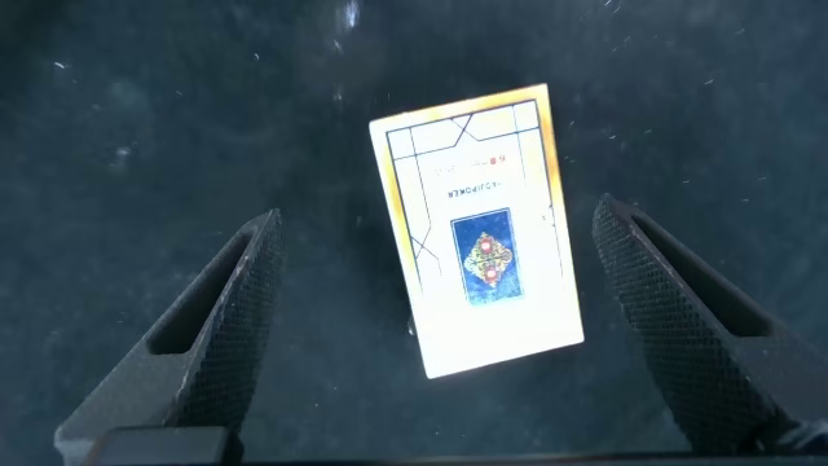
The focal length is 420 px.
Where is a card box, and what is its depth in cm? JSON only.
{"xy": [479, 231], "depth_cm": 14.3}
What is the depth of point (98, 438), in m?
0.06
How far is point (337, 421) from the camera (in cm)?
16.9
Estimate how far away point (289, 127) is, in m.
0.15
